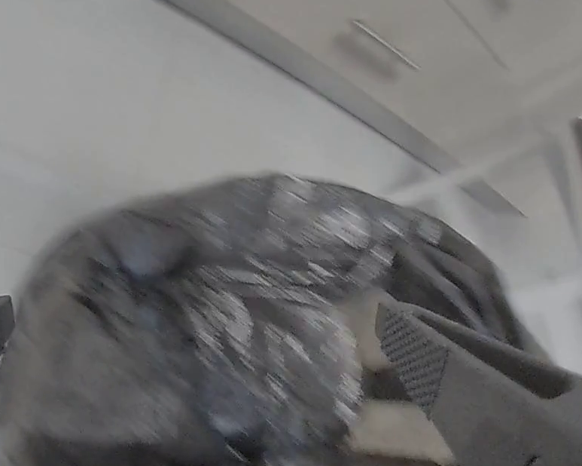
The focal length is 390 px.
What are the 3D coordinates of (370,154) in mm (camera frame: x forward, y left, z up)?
(877, -180, 169)

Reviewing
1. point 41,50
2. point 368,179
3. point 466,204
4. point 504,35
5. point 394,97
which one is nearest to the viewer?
point 41,50

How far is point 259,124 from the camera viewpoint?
2.097 feet

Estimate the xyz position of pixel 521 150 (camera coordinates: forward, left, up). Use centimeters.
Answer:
(63.2, -39.6, 11.5)

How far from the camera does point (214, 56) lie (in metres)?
0.595

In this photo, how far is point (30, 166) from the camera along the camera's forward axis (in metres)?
0.364

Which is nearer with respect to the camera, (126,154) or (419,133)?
(126,154)

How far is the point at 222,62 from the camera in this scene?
605 millimetres

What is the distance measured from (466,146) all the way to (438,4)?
445mm

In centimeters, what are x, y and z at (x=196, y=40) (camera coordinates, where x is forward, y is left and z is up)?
(57.2, 14.7, 31.3)

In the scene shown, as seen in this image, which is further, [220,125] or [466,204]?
[466,204]

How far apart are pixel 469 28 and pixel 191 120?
0.457m

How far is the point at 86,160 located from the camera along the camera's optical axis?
0.415 meters

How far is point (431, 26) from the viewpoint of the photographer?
542mm

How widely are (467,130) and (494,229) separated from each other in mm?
601

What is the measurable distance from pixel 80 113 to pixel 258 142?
0.300 meters

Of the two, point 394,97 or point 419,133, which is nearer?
point 394,97

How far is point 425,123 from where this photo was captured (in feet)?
2.614

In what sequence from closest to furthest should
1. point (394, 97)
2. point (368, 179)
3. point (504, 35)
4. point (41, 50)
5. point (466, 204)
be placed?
1. point (41, 50)
2. point (504, 35)
3. point (394, 97)
4. point (368, 179)
5. point (466, 204)

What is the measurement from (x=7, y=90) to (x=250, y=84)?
1.338 ft

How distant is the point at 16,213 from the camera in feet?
1.148

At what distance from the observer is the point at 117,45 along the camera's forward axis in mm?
462

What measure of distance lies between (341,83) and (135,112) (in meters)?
0.420
